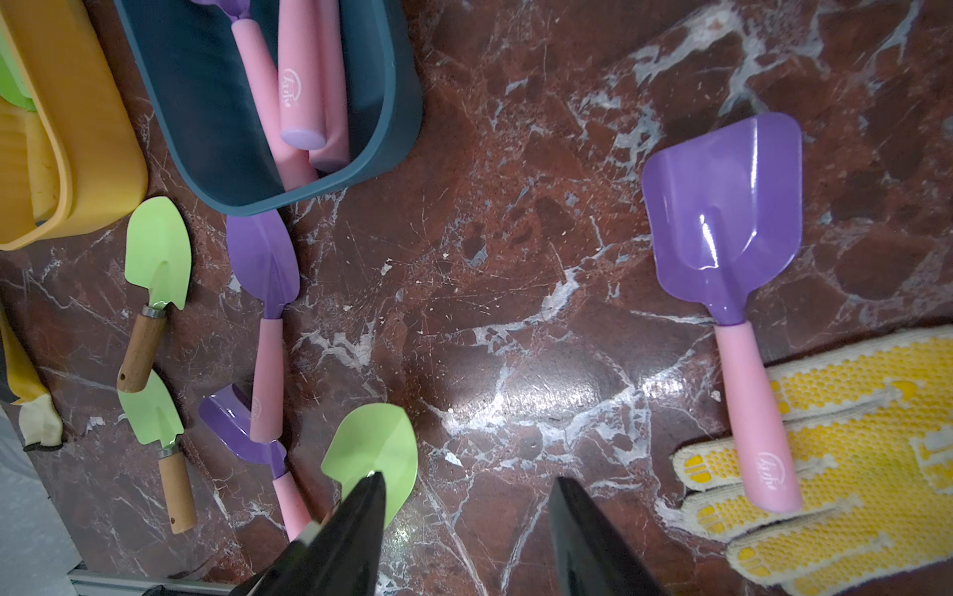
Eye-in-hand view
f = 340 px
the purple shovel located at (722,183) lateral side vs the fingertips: right
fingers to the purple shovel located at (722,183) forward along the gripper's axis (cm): 12
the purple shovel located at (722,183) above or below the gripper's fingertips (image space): above
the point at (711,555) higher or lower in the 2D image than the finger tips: lower
